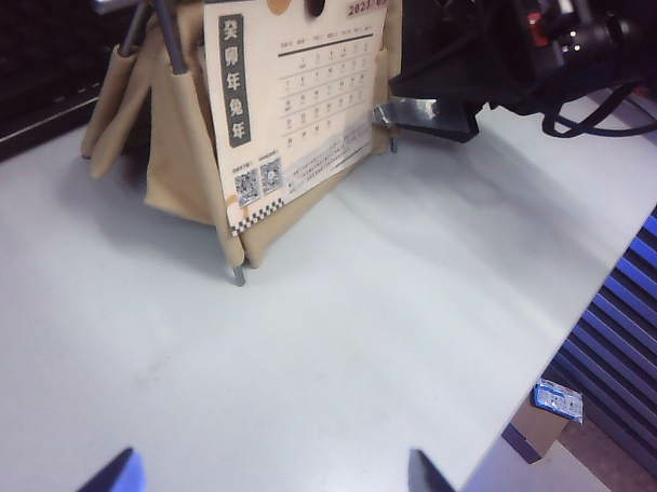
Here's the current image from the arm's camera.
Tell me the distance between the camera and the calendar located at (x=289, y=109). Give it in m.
0.264 metres
